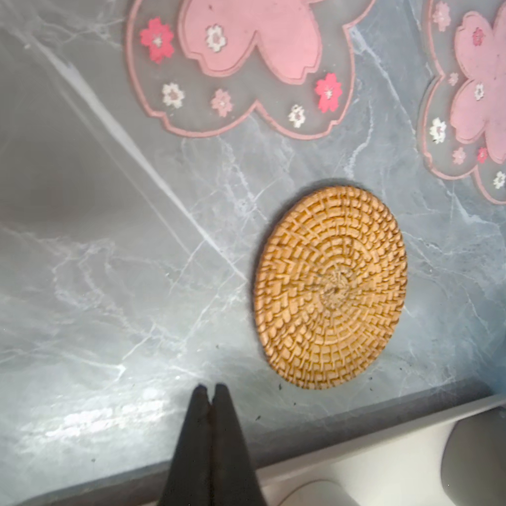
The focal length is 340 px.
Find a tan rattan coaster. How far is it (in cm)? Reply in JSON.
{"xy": [331, 273], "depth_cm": 18.8}
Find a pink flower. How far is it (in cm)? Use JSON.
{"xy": [505, 74], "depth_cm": 23.4}
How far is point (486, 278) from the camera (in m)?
0.249
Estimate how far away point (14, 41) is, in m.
0.124
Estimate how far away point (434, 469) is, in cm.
24.5
